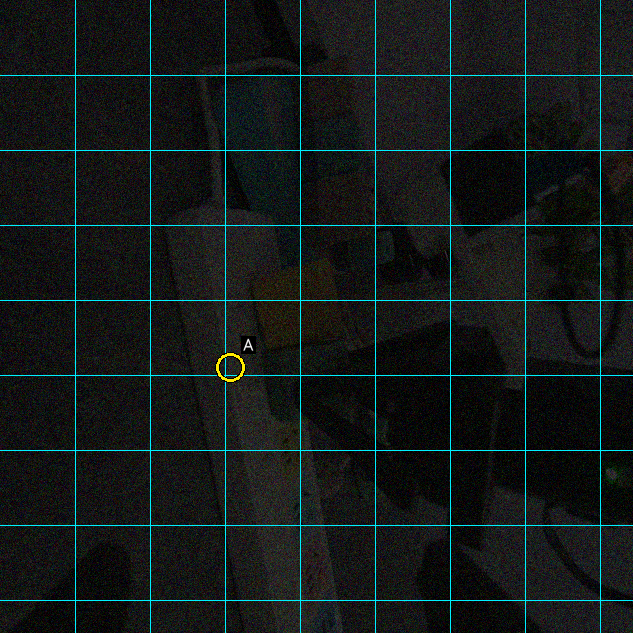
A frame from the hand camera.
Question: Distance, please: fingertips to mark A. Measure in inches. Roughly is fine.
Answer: About 5 inches from mark A.

